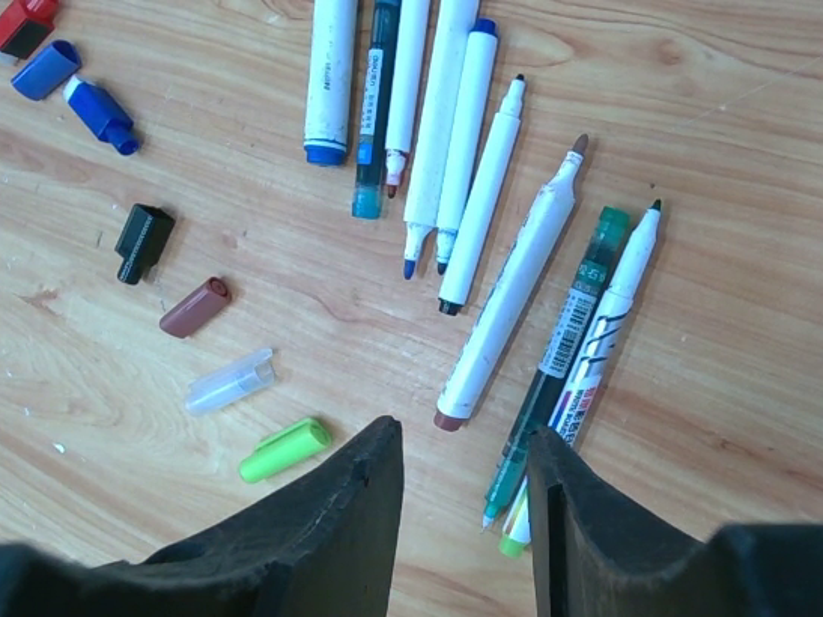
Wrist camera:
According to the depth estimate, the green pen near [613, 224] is 8.3 inches from the camera.
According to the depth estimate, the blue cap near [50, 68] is 10.9 inches from the camera.
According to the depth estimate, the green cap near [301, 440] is 9.9 inches from the camera.
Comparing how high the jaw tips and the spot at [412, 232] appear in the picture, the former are lower.
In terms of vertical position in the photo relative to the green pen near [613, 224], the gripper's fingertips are further down.
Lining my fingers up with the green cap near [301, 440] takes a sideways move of 2.7 inches left.
